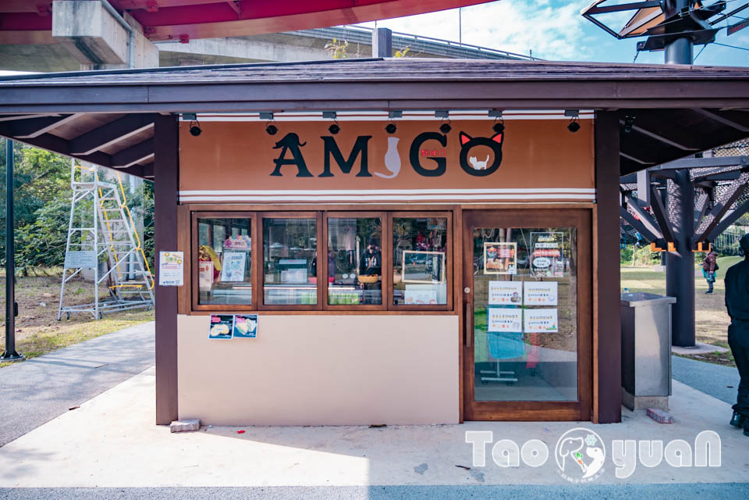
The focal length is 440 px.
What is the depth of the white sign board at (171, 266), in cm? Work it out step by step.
Edge pixels: (171, 251), (171, 286)
Physical span ≈ 36.0 cm
Apparent span = 286 - 251 = 35 px
Distance = focal length × physical span / apparent span = 440 × 36.0 / 35 = 452.6 cm
